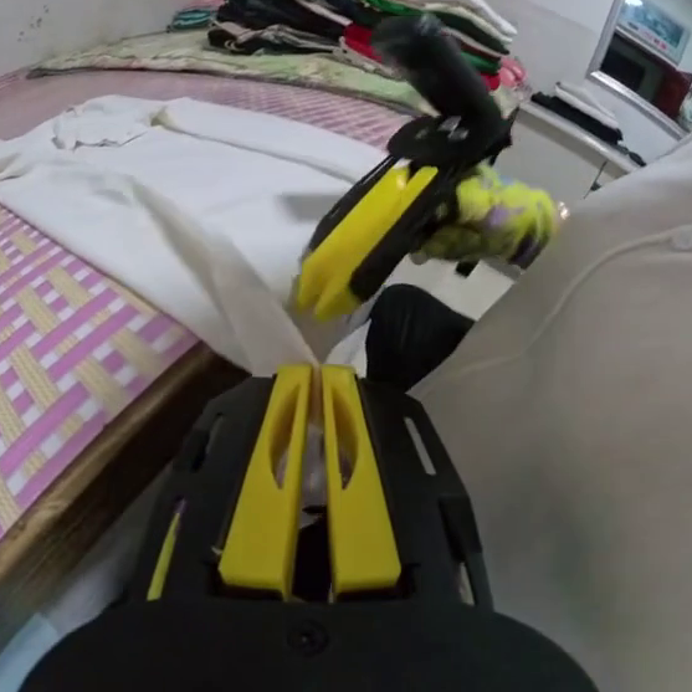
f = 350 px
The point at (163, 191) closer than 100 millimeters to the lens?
No
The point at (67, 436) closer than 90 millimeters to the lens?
No
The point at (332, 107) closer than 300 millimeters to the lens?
No
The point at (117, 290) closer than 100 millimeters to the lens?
No
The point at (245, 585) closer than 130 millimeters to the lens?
Yes
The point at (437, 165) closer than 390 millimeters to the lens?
Yes
